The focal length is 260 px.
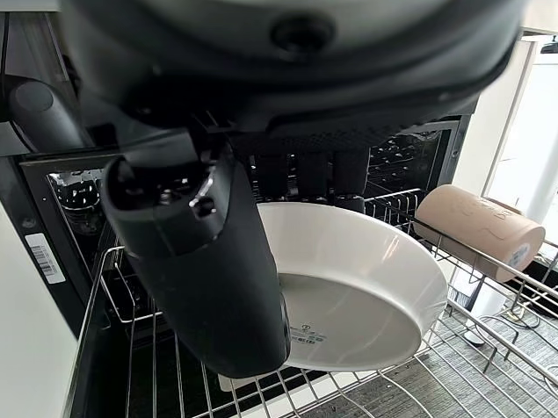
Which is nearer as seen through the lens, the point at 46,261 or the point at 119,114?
the point at 119,114

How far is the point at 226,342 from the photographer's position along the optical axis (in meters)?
0.068

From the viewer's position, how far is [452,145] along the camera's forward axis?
389mm

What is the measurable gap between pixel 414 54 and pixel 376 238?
0.284ft

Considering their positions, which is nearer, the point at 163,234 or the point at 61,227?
the point at 163,234

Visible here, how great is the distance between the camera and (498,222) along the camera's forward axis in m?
0.268

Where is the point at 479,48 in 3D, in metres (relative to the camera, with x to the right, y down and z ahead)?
(0.034, -0.027, 0.046)

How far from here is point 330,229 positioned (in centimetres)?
11.4

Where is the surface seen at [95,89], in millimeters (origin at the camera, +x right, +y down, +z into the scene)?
(-33, -22, 49)

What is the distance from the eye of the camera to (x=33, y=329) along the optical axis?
0.251 metres

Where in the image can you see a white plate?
[350, 297]

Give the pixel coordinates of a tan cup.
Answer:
(476, 232)

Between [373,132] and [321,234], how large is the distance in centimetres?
5.4

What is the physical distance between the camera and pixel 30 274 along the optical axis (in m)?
0.234

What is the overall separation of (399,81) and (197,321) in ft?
0.218

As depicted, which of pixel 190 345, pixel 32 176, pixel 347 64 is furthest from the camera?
pixel 32 176

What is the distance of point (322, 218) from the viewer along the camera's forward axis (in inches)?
4.50

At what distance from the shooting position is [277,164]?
13.1cm

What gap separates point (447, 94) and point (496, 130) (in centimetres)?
47.9
